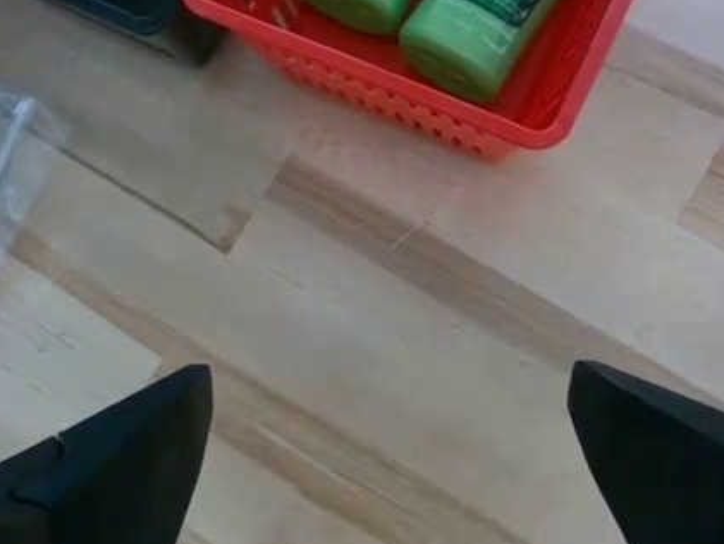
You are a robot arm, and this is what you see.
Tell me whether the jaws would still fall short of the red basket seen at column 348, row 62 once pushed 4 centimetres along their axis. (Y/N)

Y.

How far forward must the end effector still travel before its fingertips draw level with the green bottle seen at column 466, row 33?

Roughly 9.7 centimetres.

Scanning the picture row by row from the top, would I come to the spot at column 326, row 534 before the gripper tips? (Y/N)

N.

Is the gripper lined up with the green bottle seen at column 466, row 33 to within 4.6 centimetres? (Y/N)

N.

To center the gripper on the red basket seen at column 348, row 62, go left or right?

The red basket seen at column 348, row 62? left.

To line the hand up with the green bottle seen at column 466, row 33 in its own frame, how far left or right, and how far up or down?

The gripper should go 2.6 centimetres to the right and 7.2 centimetres up.

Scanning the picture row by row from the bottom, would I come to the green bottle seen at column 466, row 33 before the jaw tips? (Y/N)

N.

